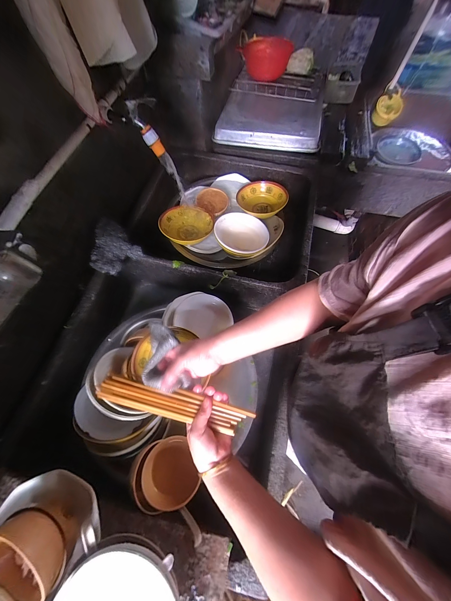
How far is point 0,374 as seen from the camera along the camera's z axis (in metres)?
0.449

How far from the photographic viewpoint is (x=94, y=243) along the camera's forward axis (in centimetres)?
61.4

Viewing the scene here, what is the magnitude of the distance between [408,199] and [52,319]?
4.067 ft

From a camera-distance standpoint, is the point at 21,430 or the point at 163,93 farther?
the point at 163,93

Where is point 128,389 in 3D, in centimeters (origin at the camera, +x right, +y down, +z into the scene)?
(-16.5, 15.1, 38.0)

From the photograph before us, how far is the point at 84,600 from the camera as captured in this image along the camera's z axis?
307 millimetres

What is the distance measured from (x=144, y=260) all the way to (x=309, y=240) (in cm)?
49.2

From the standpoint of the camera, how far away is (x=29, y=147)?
0.451 metres

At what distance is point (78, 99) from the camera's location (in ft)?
1.393

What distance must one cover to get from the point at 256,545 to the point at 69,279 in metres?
0.624

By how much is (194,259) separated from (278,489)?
58.7 centimetres

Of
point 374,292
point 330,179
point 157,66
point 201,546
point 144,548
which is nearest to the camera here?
point 374,292

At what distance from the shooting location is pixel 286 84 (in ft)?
2.908

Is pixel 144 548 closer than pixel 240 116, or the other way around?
pixel 144 548

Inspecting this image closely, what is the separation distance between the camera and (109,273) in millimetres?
603

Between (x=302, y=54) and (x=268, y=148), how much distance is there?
41.5 centimetres

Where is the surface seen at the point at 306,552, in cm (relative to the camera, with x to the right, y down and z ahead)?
(9.3, 28.9, 25.7)

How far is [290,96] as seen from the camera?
890mm

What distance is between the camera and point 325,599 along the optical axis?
0.225 meters

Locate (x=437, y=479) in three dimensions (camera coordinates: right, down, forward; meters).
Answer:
(0.155, 0.131, 0.164)

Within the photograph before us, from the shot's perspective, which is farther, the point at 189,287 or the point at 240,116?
the point at 240,116

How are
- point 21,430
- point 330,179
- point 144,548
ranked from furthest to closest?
point 330,179 → point 21,430 → point 144,548
